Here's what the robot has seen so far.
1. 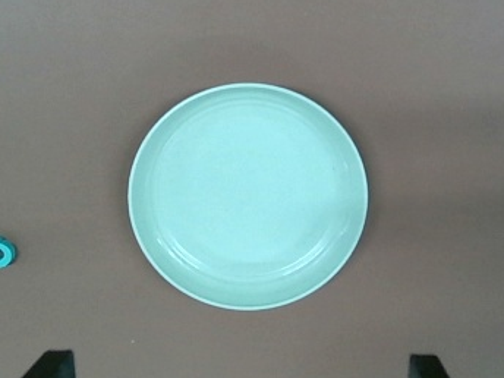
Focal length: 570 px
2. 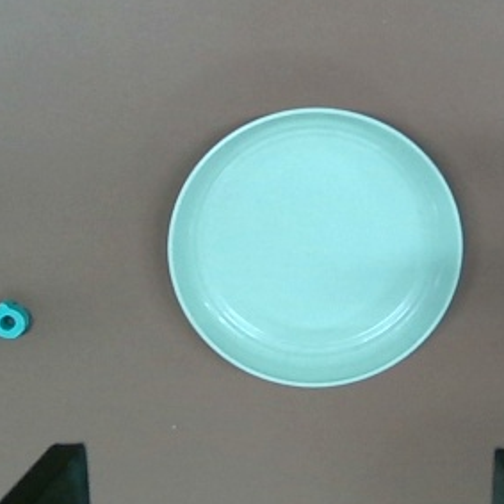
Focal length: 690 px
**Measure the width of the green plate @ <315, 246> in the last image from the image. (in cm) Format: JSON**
{"value_cm": 20.2}

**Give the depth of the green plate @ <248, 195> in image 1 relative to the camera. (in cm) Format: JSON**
{"value_cm": 49.6}

